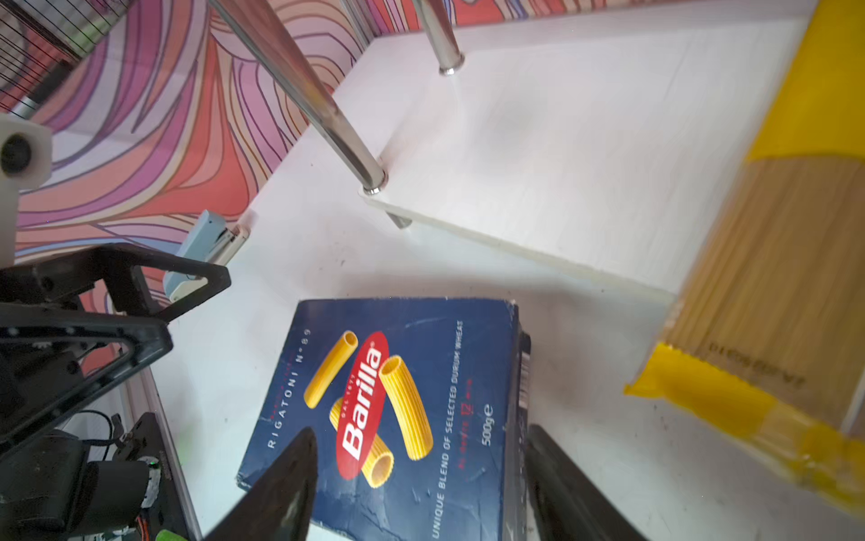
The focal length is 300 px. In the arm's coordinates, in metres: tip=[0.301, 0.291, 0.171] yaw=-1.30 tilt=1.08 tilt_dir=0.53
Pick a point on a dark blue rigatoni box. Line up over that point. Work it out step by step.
Dark blue rigatoni box: pixel (452, 494)
Spot straight below the gripper: (482, 453)
Error right in the image ≈ -0.019 m
Error up in the image ≈ -0.016 m
Image right, in the arm's axes = (cos(yaw), sin(yaw)) = (cos(-1.30), sin(-1.30)) = (0.267, -0.964)
Image up, in the arm's axes = (-sin(yaw), cos(yaw)) = (0.964, 0.267)
Move = error right × image right + error up × image up = -0.019 × (0.267, -0.964) + (-0.016) × (0.964, 0.267) = (-0.020, 0.014) m
Goal = tip + move = (0.301, 0.291) + (-0.020, 0.014) = (0.281, 0.305) m
Distance to move = √((-0.020)² + 0.014²) = 0.024 m
Lined up before the move (within 0.02 m)? 0.024 ≥ 0.02, so no
